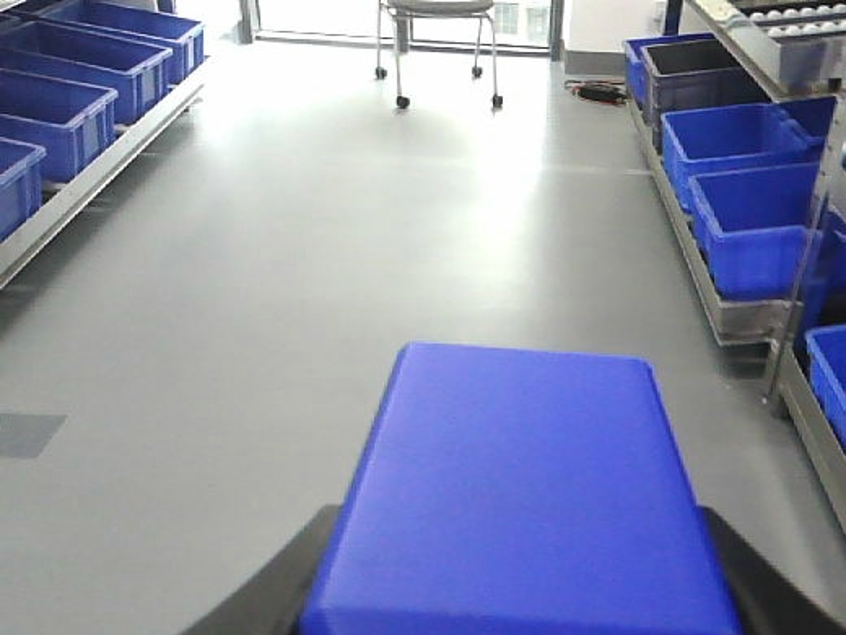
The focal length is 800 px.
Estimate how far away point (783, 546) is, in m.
1.48
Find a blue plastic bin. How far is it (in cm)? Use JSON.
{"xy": [518, 617], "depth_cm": 8.5}
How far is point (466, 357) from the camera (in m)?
0.16
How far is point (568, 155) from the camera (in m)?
3.16
